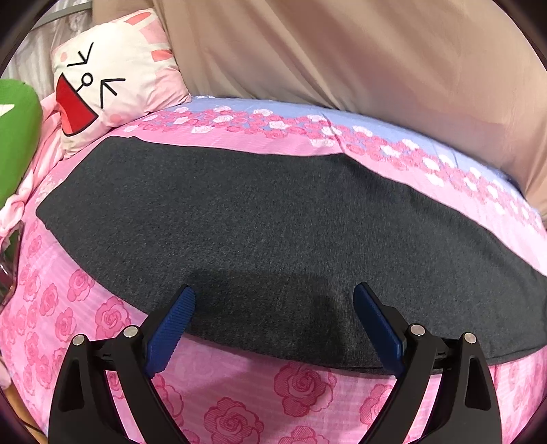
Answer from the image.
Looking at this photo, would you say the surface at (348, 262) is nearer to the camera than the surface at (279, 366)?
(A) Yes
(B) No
(B)
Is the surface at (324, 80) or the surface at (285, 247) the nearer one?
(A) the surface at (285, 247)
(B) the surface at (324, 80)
(A)
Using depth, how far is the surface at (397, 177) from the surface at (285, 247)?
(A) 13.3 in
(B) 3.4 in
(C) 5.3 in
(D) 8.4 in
(D)
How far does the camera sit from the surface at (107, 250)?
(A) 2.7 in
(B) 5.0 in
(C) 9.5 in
(B)
